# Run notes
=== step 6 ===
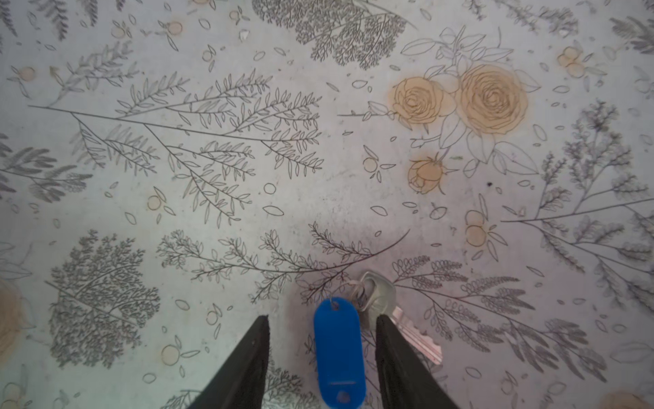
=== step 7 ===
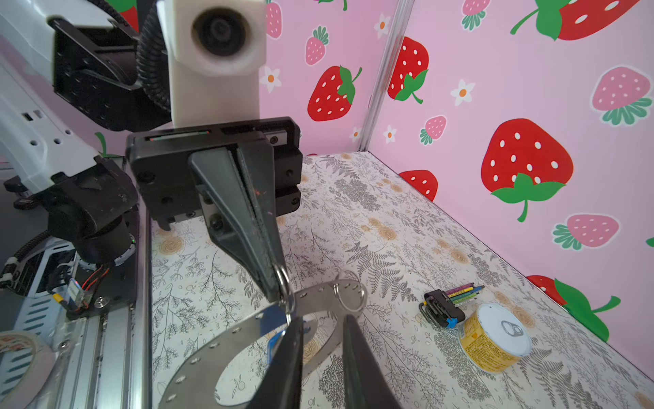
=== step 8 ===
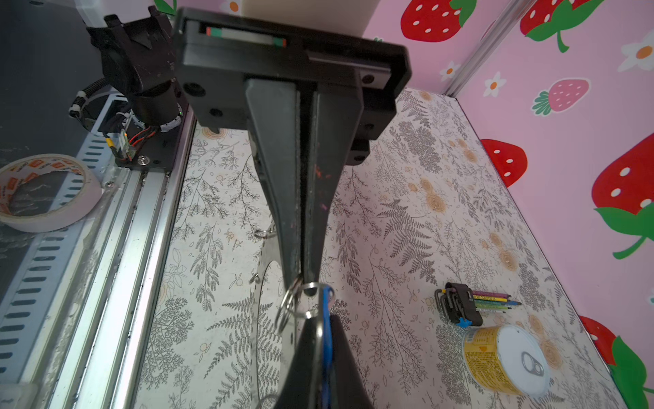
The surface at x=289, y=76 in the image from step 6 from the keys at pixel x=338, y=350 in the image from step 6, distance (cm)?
My estimate is 13.7 cm.
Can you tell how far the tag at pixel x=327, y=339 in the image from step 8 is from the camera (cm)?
The depth is 7.6 cm.
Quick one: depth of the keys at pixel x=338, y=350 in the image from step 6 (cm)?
Depth: 10.8 cm.
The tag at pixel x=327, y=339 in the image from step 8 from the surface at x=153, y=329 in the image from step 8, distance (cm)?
Roughly 27.8 cm in a straight line.
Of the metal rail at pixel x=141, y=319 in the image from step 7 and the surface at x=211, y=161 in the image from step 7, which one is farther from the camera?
The metal rail at pixel x=141, y=319 in the image from step 7 is the farther one.
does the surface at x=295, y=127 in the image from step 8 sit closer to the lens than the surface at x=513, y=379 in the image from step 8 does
Yes.
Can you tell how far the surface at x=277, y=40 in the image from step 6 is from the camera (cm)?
The surface at x=277, y=40 in the image from step 6 sits about 13.3 cm away.
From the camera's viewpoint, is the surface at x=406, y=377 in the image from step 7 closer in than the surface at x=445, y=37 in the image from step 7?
Yes.
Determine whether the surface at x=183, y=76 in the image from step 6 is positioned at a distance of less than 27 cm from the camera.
Yes.
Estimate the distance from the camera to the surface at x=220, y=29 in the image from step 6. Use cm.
I'd say 13.4 cm.
